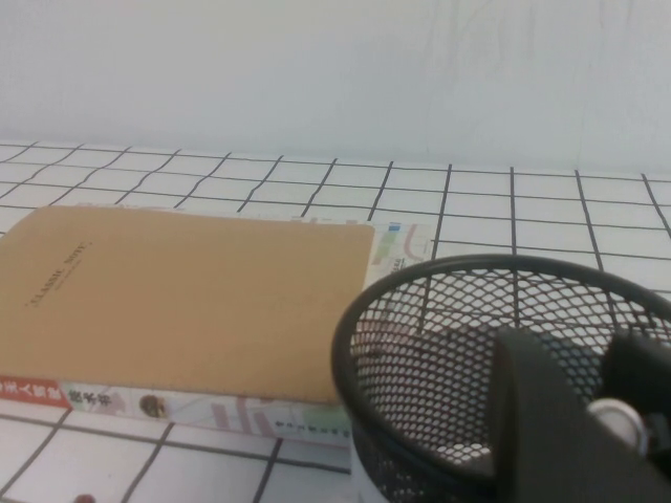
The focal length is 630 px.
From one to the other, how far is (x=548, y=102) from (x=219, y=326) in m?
0.33

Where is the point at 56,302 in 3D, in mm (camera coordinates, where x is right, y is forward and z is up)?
(-134, 316, -22)

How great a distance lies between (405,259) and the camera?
1.157 feet

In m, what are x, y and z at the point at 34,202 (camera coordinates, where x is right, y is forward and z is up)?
(-0.224, 0.488, 0.043)

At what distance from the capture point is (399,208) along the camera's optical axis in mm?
454

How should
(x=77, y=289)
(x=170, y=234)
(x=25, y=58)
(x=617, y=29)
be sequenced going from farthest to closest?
(x=25, y=58)
(x=617, y=29)
(x=170, y=234)
(x=77, y=289)

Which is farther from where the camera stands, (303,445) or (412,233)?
(412,233)

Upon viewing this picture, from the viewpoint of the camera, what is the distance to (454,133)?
1.694 feet

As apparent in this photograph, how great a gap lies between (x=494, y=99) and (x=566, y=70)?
0.179ft

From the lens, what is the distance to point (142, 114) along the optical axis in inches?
22.71

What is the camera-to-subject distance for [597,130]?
1.603 feet

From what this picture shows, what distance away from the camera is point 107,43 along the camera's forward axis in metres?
0.55

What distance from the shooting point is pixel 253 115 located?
21.70 inches

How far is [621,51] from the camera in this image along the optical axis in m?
0.46

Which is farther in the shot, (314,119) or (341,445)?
(314,119)

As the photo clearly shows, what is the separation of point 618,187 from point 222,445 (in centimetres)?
35.5

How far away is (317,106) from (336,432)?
343mm

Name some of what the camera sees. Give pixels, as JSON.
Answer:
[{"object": "pen", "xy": [619, 422]}]
